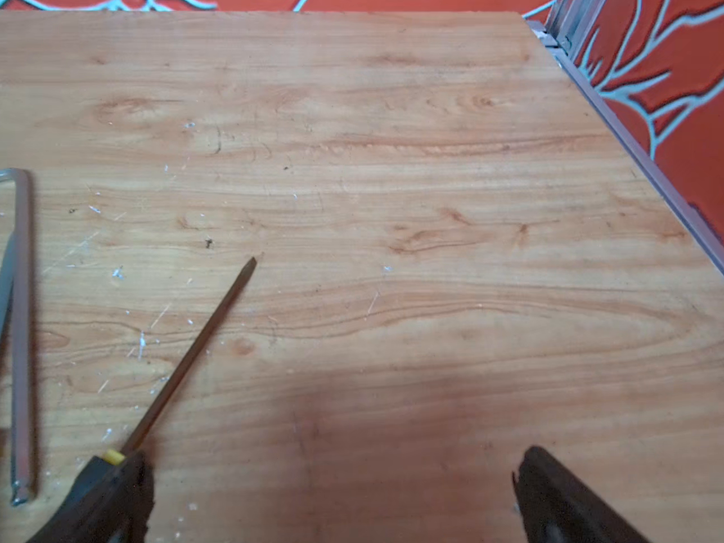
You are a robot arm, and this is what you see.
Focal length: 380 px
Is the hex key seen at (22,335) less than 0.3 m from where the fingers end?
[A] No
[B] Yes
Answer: [B] Yes
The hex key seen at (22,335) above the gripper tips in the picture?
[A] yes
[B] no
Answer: [A] yes
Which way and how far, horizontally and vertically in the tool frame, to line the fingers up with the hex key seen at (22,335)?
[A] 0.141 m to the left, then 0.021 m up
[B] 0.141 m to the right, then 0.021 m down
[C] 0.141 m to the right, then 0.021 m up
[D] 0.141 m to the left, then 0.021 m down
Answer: [D] 0.141 m to the left, then 0.021 m down
